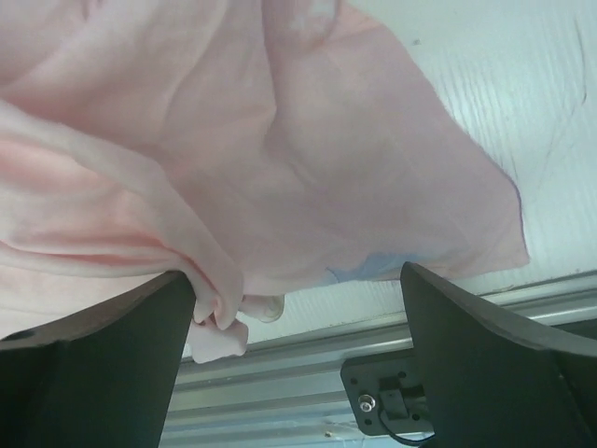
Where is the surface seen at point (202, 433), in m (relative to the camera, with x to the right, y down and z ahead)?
(-0.099, 0.209, 0.370)

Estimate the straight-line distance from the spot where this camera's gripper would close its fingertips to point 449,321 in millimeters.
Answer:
65

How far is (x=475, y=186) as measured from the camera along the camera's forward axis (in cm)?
24.6

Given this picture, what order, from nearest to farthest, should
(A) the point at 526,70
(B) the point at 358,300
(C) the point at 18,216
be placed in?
(C) the point at 18,216, (A) the point at 526,70, (B) the point at 358,300

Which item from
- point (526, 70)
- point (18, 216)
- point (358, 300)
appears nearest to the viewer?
point (18, 216)

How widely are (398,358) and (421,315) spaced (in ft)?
0.614

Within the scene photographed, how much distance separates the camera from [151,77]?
0.226 metres

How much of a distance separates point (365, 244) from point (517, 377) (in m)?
0.191

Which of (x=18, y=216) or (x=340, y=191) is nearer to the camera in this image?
(x=18, y=216)

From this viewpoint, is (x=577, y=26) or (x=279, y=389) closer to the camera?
(x=577, y=26)

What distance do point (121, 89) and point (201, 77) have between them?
0.160 ft

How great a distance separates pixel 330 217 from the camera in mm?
259

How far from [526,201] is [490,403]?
203 millimetres

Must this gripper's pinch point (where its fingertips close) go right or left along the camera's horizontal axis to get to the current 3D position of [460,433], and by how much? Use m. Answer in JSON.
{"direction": "right", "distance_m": 0.044}

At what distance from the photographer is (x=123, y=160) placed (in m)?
0.179

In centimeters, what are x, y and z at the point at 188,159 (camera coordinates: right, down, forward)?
(-7.4, -4.6, 24.2)

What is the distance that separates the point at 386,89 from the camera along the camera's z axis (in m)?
0.242

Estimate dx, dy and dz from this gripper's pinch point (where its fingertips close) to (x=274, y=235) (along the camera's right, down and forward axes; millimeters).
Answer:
(-16, -13, 110)

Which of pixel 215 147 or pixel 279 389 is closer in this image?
pixel 215 147

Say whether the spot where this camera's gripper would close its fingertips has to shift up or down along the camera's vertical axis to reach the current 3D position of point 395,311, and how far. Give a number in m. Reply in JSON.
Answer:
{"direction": "down", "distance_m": 0.047}

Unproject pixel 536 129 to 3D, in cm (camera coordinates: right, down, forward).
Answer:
(15.1, -6.4, 23.0)

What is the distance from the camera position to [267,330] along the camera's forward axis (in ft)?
1.049

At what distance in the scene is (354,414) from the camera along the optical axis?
31.0cm

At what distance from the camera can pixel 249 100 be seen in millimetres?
240

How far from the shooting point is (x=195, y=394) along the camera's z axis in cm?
36.0

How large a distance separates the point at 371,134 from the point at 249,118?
0.083m

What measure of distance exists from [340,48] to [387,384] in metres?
0.260
